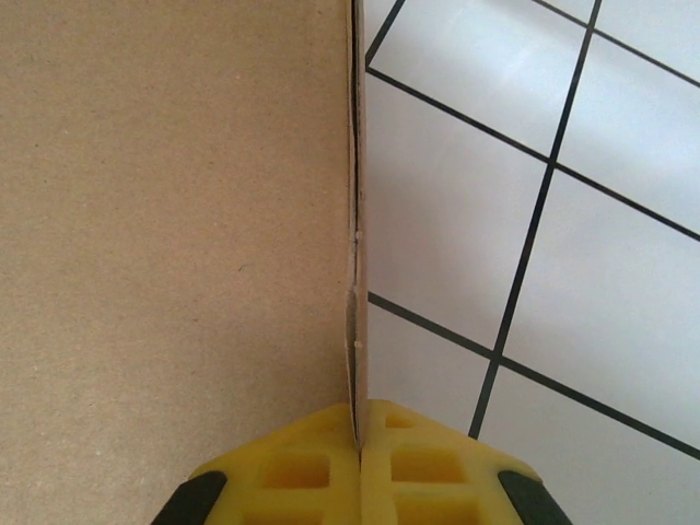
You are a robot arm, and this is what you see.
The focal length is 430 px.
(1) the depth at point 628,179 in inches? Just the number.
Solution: 8.3
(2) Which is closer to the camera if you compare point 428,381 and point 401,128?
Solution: point 428,381
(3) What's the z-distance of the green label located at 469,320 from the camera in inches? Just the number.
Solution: Not in frame
